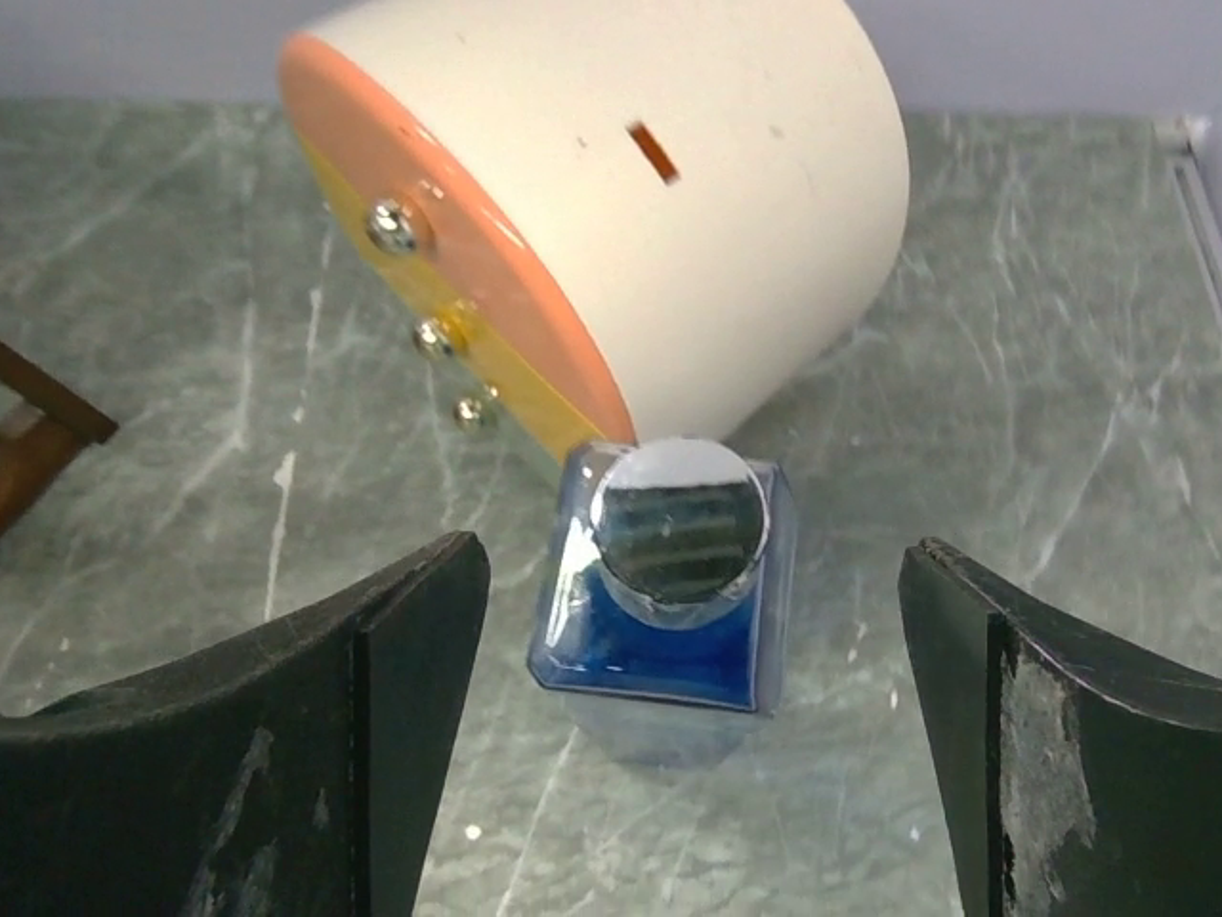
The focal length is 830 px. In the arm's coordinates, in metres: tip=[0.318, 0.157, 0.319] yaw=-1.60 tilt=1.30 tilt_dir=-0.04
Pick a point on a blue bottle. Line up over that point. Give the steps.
Blue bottle: pixel (661, 616)
Spot straight below the gripper: (693, 564)
Error right in the image ≈ -0.006 m
Error up in the image ≈ -0.005 m
Image right, in the arm's axes = (cos(yaw), sin(yaw)) = (cos(-1.60), sin(-1.60)) = (-0.029, -1.000)
Image up, in the arm's axes = (-sin(yaw), cos(yaw)) = (1.000, -0.029)
Move = error right * image right + error up * image up = -0.006 * (-0.029, -1.000) + (-0.005) * (1.000, -0.029) = (-0.005, 0.006) m
Target = tip + move = (0.318, 0.157) + (-0.005, 0.006) = (0.313, 0.163) m
Length of the move = sqrt((-0.005)^2 + 0.006^2) = 0.008 m
Lined up before the move (within 0.02 m)? 0.008 < 0.02, so yes
